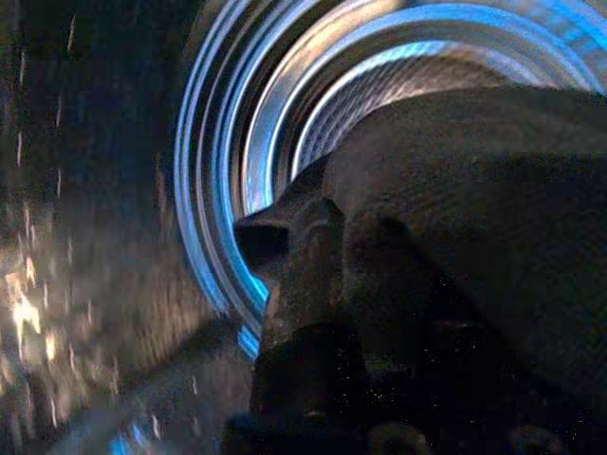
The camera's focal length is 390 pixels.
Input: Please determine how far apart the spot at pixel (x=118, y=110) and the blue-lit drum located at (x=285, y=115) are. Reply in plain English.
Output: The distance of the spot at pixel (x=118, y=110) from the blue-lit drum located at (x=285, y=115) is about 19.8 cm.
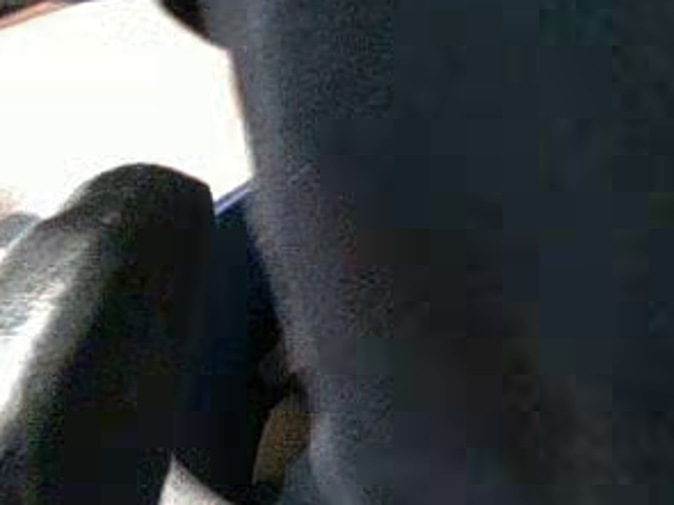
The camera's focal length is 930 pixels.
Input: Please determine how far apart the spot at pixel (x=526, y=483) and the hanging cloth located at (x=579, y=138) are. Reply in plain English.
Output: The distance of the spot at pixel (x=526, y=483) from the hanging cloth located at (x=579, y=138) is about 4.8 cm.
